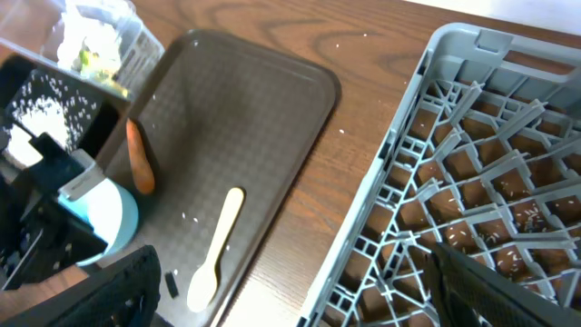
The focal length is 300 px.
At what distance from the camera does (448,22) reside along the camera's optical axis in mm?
404

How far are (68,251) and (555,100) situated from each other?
546 millimetres

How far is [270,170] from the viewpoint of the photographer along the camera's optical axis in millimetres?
402

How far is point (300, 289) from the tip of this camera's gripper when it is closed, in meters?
0.288

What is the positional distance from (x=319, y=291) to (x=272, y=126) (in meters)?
0.234

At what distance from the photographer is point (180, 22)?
0.520 meters

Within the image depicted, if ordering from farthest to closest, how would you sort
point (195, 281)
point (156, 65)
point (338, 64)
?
point (156, 65) → point (338, 64) → point (195, 281)

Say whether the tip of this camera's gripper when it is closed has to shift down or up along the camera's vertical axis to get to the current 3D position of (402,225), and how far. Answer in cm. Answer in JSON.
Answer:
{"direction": "down", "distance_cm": 4.0}

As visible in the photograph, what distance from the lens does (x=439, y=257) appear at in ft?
0.291

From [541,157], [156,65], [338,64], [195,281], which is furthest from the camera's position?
[156,65]

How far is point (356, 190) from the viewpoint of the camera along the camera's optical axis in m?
0.372

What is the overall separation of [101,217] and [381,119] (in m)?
0.429

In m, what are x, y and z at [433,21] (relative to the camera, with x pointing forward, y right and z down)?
(0.409, 0.204, -0.197)

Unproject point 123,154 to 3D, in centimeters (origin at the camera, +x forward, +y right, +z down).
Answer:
(46.5, -26.0, -1.1)

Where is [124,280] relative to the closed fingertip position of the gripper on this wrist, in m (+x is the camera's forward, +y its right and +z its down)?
(-0.018, -0.042, -0.004)

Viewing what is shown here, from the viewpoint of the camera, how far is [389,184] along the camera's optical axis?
14.09 inches

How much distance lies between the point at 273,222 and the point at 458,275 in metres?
0.317

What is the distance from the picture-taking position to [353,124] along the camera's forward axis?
15.61 inches

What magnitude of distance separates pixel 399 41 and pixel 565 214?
0.283 meters

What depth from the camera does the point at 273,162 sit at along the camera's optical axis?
404 mm

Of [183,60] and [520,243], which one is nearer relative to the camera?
[520,243]

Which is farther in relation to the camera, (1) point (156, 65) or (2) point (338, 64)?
(1) point (156, 65)

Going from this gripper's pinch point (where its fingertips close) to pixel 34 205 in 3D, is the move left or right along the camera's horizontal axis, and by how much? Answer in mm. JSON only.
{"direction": "left", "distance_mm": 236}

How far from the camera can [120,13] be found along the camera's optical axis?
47.8cm

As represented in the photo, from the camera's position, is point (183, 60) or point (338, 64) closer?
point (338, 64)

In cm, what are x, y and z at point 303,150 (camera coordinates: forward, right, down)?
(39.9, 2.2, -1.6)
